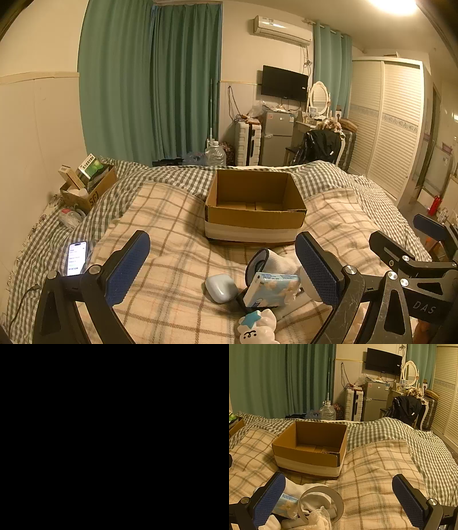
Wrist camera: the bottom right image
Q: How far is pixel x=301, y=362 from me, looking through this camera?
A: That's 6.6 feet.
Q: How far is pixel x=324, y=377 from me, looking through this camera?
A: That's 7.3 feet.
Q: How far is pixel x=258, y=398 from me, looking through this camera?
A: That's 4.0 feet.
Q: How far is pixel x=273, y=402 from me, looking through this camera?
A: That's 5.5 feet.
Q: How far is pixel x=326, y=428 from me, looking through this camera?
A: That's 1.7 feet.
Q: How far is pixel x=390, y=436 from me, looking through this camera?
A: That's 1.7 feet.
